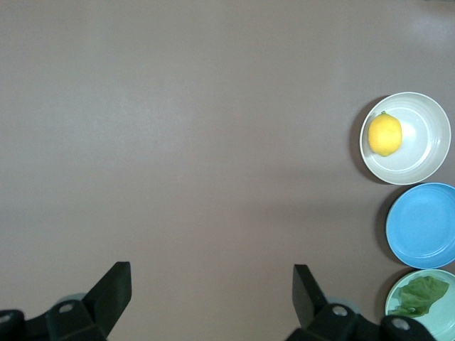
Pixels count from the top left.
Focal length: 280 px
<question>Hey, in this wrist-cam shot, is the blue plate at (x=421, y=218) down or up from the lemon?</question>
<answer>down</answer>
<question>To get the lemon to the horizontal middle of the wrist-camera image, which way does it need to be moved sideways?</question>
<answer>left</answer>
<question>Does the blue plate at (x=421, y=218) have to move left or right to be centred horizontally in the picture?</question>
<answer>left</answer>
